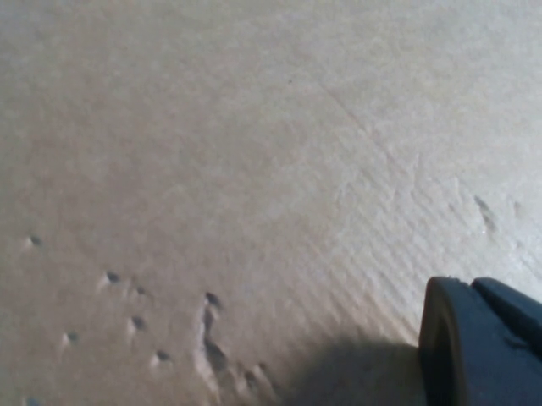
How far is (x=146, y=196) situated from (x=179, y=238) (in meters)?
0.014

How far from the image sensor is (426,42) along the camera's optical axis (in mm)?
191

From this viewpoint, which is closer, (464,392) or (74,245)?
(464,392)

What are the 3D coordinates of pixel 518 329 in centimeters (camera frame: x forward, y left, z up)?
(9.2, -4.5, -2.1)

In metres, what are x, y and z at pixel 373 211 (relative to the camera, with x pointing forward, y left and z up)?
(0.143, -0.030, -0.001)

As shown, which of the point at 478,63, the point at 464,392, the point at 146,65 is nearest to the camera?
the point at 464,392

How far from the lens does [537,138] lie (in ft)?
0.571

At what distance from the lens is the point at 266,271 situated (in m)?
0.125

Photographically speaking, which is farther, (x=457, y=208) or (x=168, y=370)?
(x=457, y=208)

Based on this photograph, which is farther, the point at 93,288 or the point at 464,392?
the point at 93,288

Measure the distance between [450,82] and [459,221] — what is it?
0.059m

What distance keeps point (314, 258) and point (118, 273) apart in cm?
4.8

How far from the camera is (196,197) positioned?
0.431ft

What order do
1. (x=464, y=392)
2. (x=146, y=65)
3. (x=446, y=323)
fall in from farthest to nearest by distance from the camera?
(x=146, y=65)
(x=446, y=323)
(x=464, y=392)

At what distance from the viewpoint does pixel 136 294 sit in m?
0.115

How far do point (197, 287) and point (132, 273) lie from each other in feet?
0.049

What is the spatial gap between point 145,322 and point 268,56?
9.5 centimetres

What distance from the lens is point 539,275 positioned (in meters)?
0.144

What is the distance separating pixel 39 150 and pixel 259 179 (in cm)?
5.6

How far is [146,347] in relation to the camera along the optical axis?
0.360ft

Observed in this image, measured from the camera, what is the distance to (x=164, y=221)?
0.412 feet

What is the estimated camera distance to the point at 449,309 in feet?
0.324

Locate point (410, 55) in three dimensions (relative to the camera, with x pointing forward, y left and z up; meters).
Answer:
(0.184, -0.052, 0.055)
